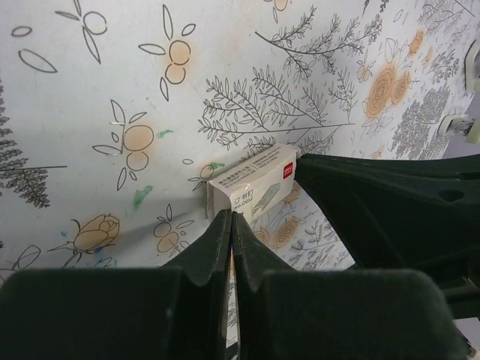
The longest visible dimension of the small whitish box near (250, 187) is 6 cm.
The depth of the small whitish box near (250, 187) is 15 cm.
